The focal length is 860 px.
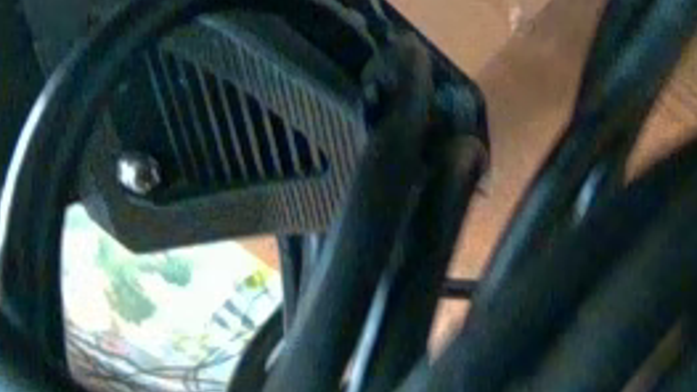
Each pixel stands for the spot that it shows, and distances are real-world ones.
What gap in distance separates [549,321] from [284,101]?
0.243ft

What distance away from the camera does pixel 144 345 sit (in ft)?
8.38

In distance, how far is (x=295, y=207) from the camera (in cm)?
13.8

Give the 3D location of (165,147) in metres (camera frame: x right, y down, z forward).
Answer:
(-0.032, -0.009, 0.157)

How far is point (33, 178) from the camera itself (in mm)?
101

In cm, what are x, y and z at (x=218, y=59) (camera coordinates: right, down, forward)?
(-1.9, -2.1, 13.2)

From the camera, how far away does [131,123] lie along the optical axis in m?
0.15

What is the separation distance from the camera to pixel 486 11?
0.93 m

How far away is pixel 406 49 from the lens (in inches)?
4.78

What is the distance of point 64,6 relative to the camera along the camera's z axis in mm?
142

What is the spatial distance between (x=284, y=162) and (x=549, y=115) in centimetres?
66.6

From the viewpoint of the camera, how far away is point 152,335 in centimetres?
257.1

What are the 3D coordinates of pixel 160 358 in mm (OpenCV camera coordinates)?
(-538, 471, 2563)

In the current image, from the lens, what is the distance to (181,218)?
0.16 m

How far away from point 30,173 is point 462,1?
85.7 centimetres
